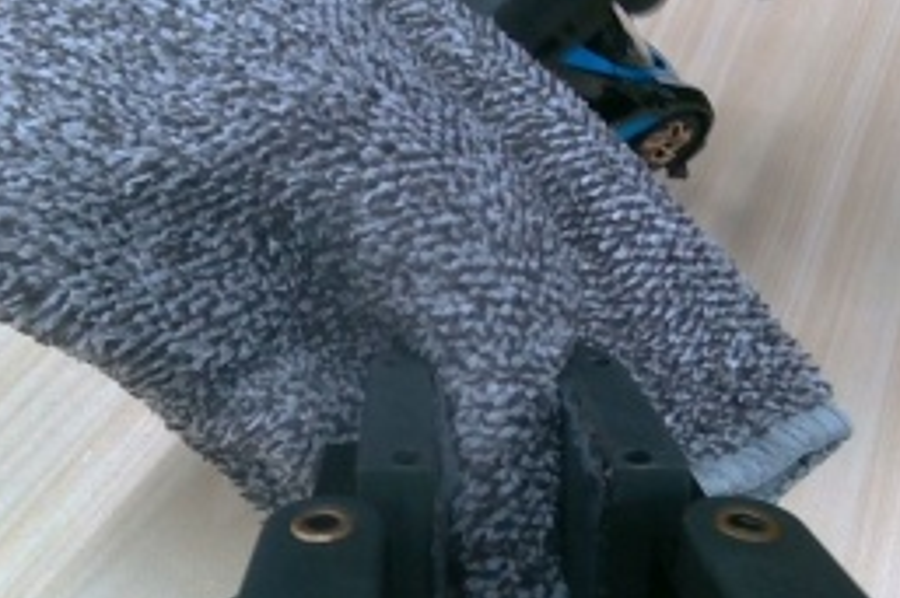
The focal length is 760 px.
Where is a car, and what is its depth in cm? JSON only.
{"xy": [614, 68], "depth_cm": 19.1}
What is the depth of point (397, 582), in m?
0.077
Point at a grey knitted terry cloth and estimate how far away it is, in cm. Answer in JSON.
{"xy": [243, 173], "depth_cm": 9.8}
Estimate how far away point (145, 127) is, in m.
0.100
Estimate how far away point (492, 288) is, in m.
0.096
